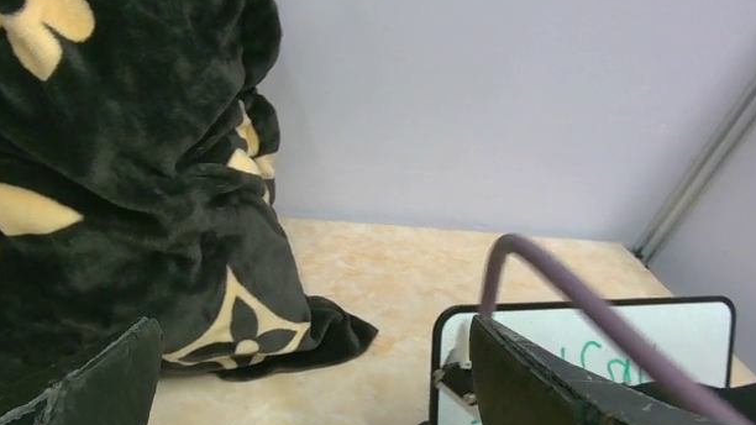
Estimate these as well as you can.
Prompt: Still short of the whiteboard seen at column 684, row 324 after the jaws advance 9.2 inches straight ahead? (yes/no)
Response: no

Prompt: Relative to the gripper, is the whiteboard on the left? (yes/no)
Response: no

